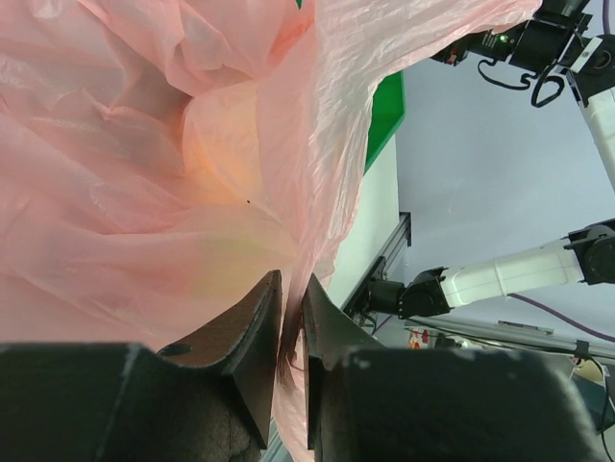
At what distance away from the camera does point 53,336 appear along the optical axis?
203 mm

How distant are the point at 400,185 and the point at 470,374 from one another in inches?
36.10

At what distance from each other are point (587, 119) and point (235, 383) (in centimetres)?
58.5

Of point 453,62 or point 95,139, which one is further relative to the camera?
point 453,62

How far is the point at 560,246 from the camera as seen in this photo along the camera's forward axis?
529 mm

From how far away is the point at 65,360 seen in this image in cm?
3.3

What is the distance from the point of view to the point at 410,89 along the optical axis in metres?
0.808

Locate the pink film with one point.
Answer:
[191,144]

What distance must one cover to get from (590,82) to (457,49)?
6.54 inches

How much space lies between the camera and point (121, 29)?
0.623 feet

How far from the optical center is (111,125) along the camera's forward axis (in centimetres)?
22.0

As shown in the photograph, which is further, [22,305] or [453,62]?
[453,62]

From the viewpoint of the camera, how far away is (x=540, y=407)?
0.030 metres

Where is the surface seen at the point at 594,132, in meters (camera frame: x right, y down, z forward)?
(0.371, -0.132, 0.479)

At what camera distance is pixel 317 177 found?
13.6cm

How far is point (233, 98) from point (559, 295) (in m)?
0.917

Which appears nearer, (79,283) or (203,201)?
(79,283)

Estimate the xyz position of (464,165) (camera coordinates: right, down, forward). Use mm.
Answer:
(349, -154, 825)
